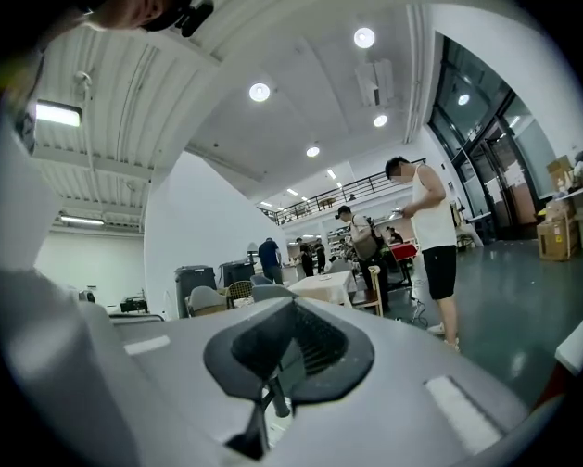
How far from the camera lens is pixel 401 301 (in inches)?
61.48

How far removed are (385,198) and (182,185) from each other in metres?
6.115

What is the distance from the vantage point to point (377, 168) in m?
5.118

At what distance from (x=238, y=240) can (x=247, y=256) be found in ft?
1.489

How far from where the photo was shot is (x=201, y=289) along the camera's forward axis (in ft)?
4.937

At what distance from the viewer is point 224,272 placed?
2.366 meters

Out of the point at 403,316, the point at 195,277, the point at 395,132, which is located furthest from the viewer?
the point at 395,132

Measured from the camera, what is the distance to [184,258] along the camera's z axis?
1.979 meters

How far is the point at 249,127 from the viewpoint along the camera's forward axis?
4.316 m

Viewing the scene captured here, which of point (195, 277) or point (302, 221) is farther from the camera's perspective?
point (302, 221)

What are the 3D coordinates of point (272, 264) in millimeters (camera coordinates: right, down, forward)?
(-379, 636, 2821)

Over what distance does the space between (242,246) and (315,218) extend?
3.733 metres

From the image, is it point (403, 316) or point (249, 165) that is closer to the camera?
point (403, 316)

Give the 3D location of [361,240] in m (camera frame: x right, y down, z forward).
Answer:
(0.878, 0.090, 1.634)

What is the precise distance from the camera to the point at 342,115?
416.0cm

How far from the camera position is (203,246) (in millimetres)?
2378

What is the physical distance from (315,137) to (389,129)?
10.800 feet

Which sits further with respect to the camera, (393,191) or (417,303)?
(393,191)

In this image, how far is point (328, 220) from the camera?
19.346 ft

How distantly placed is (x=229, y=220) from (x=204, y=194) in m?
0.830

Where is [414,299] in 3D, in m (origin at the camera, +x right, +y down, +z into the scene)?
(1.702, 0.938, 1.457)

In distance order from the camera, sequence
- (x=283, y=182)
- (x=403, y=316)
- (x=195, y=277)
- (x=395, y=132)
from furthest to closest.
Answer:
(x=283, y=182)
(x=395, y=132)
(x=195, y=277)
(x=403, y=316)

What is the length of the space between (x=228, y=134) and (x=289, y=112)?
2.419m
